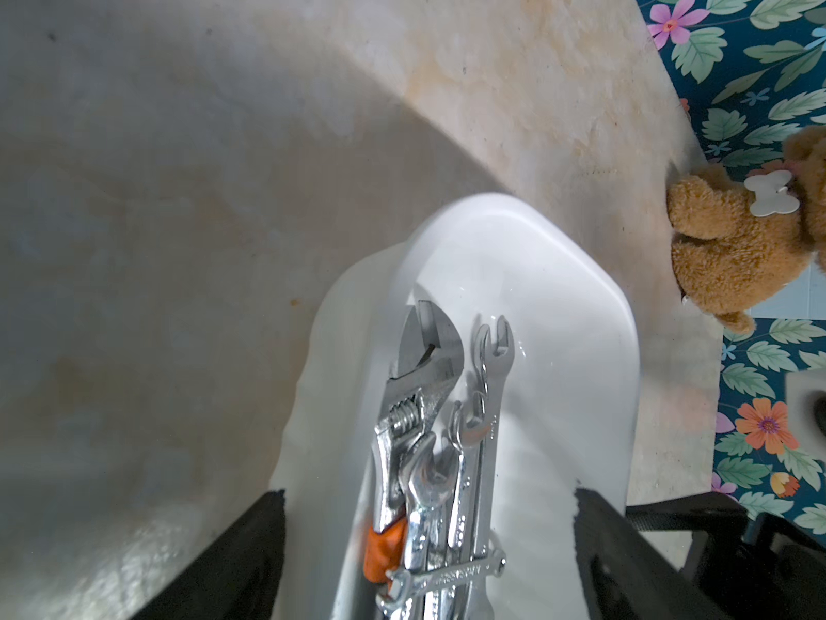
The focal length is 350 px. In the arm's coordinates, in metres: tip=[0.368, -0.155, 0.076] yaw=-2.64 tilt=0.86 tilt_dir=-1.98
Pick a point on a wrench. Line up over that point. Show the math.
Wrench: at (493, 354)
Where the gripper would land: (341, 445)
Offset right in the picture ≈ 0.089 m
Offset up in the picture ≈ 0.029 m
Picture right, in the arm's axes = (cos(yaw), sin(yaw)) = (cos(-2.64), sin(-2.64)) = (-0.877, -0.481)
Picture up, in the arm's axes = (-sin(yaw), cos(yaw)) = (0.481, -0.877)
Move = offset right · picture right + offset up · picture up = 0.089 · (-0.877, -0.481) + 0.029 · (0.481, -0.877) = (-0.064, -0.068) m
Goal = tip + move = (0.368, -0.155) + (-0.064, -0.068) = (0.304, -0.223) m
Length of the move = √((-0.064)² + (-0.068)²) = 0.093 m
Lined up to begin with (within 0.02 m)? 0.093 ≥ 0.02, so no
